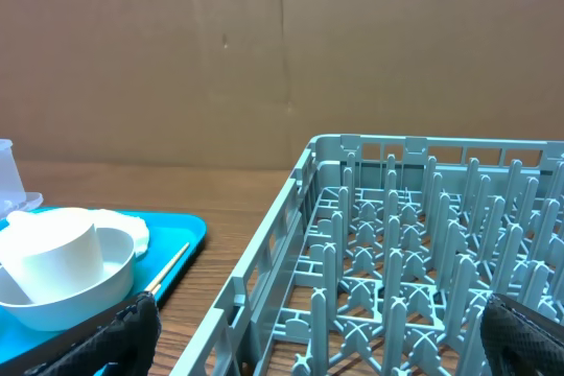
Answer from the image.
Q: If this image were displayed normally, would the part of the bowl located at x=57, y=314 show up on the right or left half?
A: left
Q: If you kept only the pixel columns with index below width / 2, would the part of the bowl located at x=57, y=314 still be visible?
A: yes
